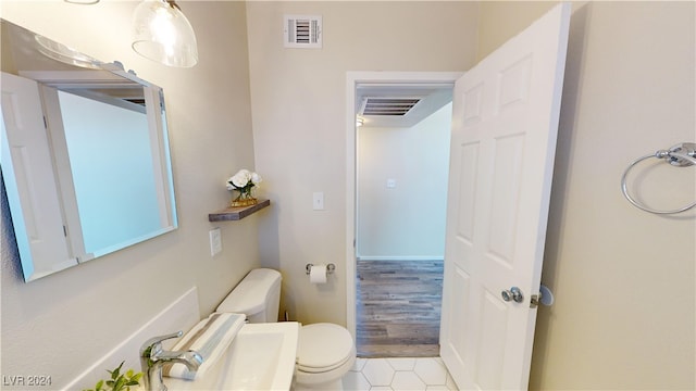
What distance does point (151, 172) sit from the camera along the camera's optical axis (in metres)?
0.78

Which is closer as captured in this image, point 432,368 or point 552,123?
point 552,123

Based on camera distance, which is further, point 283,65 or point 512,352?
point 283,65

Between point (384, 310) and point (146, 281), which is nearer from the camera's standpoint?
point (146, 281)

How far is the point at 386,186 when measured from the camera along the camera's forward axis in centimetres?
347

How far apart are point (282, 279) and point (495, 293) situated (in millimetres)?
1293

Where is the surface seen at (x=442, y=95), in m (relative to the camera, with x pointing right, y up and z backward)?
(0.74, 0.79, -1.86)

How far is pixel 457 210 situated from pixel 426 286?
1.75 metres

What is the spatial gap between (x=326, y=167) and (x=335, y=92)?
48 cm

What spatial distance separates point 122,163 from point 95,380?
572 mm

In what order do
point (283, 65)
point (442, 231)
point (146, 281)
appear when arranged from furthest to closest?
point (442, 231), point (283, 65), point (146, 281)

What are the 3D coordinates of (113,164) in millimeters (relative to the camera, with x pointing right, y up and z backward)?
(-638, 84, -644)

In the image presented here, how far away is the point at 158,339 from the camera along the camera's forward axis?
651 millimetres

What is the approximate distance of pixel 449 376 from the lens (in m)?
1.60

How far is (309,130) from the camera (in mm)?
1542

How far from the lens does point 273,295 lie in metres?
1.42

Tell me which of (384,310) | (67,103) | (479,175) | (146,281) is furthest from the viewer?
(384,310)

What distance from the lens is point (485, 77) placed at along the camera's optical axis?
1.14 metres

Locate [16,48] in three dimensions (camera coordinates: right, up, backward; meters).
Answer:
(-0.65, 0.29, -0.47)

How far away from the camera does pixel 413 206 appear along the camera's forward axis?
138 inches

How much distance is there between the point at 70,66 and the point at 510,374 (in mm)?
1791

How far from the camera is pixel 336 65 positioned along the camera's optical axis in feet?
4.84

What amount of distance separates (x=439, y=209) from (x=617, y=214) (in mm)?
2845
